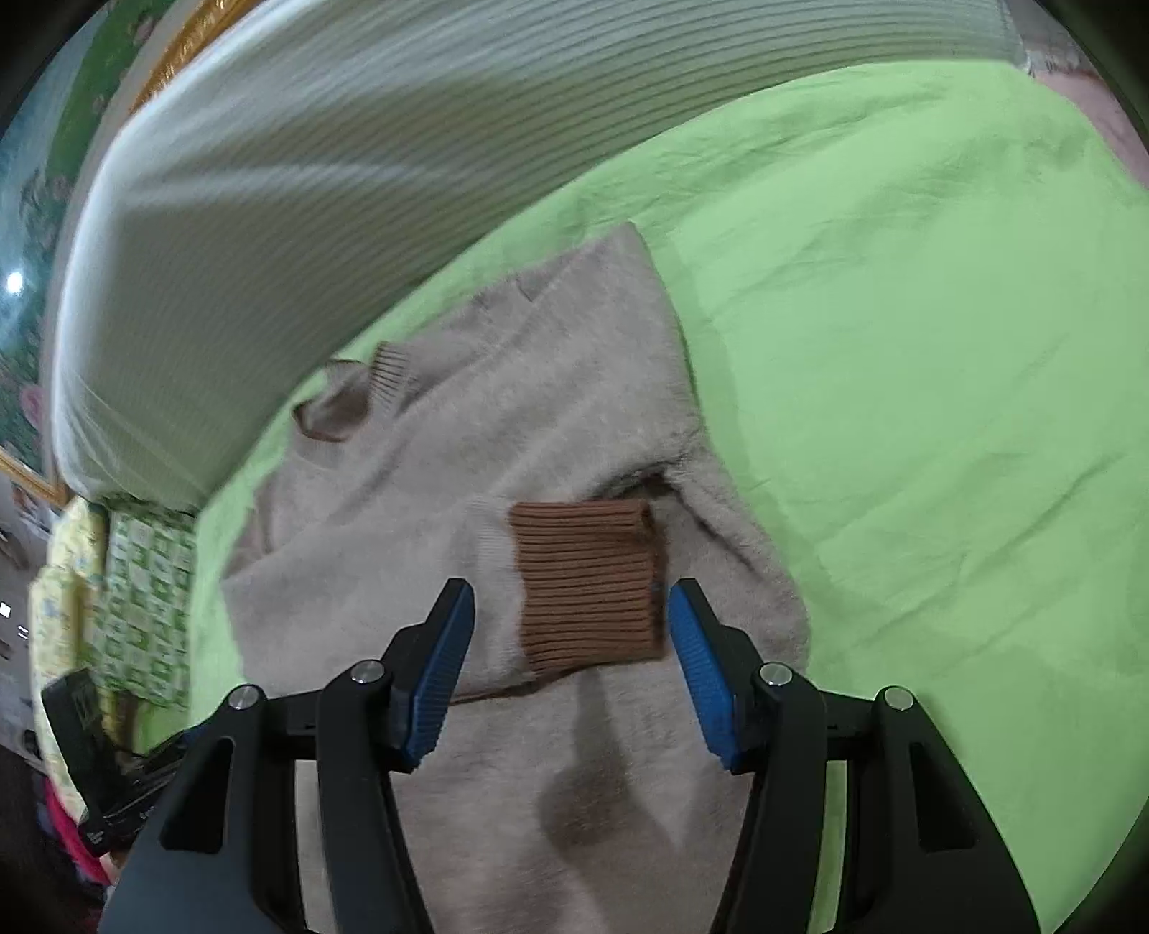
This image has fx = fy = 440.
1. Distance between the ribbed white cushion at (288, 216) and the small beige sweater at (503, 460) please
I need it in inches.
9.8in
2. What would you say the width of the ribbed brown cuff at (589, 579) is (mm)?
56mm
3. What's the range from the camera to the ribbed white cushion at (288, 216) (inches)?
9.3in
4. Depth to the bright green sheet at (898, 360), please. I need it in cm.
15.2cm
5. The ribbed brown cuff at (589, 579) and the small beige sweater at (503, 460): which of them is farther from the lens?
the small beige sweater
